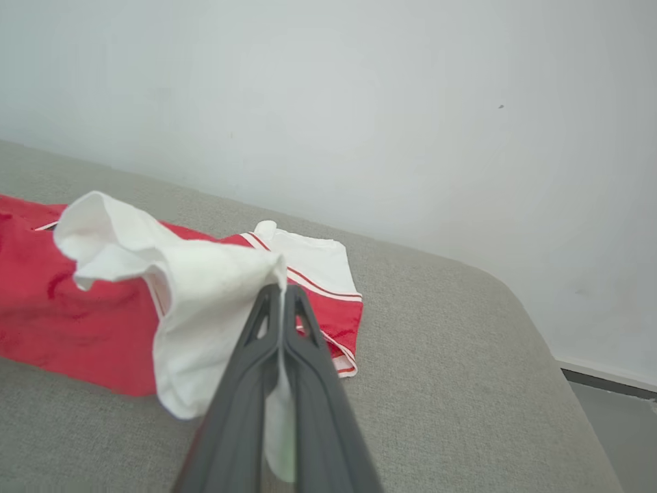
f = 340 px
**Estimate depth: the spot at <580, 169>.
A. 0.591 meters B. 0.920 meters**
A. 0.591 meters

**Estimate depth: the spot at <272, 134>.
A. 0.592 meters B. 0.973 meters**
A. 0.592 meters

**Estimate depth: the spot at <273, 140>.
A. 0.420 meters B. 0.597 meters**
B. 0.597 meters

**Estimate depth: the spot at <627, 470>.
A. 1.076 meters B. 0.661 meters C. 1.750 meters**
B. 0.661 meters

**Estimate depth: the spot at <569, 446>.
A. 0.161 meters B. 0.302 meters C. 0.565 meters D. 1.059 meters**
B. 0.302 meters

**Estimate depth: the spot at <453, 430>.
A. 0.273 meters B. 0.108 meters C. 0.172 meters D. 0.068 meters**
A. 0.273 meters

